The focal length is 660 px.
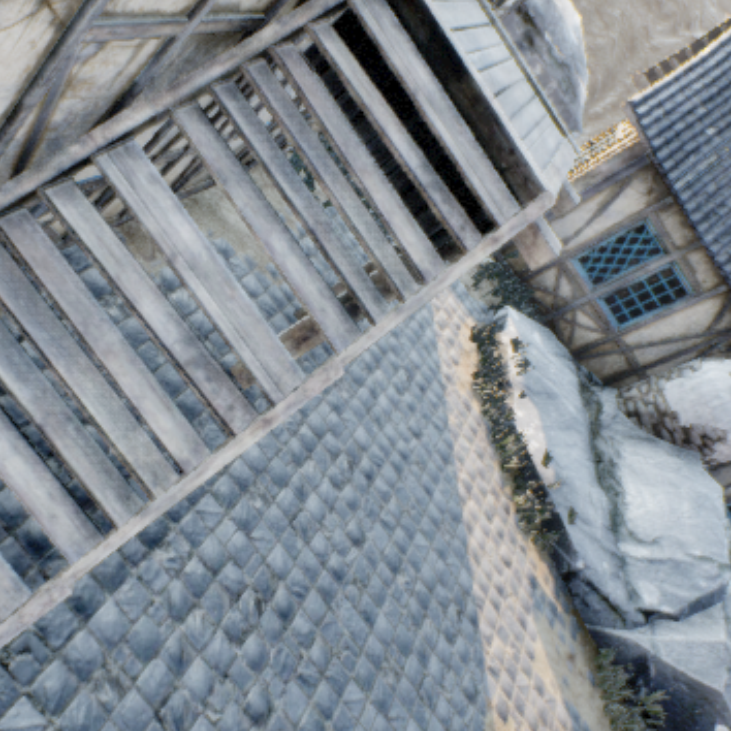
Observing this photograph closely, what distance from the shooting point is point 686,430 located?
11444mm

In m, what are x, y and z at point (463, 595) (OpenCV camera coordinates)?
(1.01, 2.51, 7.36)

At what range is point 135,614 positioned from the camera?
4.22 m

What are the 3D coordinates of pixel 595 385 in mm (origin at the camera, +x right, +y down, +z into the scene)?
(4105, 381, 12854)

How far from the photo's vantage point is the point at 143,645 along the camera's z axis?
4181 mm

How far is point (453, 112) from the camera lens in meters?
4.20

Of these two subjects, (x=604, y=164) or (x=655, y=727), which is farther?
(x=604, y=164)

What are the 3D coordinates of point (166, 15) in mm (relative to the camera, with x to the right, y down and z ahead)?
(-901, -1556, 2875)

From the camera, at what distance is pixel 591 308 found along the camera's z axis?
12639 millimetres

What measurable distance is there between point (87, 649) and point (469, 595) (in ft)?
15.2

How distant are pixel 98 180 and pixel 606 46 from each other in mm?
44429

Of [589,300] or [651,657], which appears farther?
[589,300]

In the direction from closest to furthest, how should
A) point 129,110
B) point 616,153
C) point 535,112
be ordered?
point 129,110 → point 535,112 → point 616,153

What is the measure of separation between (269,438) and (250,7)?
3603 mm

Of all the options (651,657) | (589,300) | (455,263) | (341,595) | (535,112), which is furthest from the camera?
(589,300)

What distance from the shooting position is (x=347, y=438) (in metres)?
6.93

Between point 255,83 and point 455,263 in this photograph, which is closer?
point 255,83

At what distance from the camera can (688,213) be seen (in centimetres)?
1100

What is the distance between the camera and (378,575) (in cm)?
639

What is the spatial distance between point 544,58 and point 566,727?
36.0 feet

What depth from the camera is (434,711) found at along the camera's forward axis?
20.3ft

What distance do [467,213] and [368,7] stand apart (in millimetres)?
1426

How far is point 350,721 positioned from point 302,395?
325cm
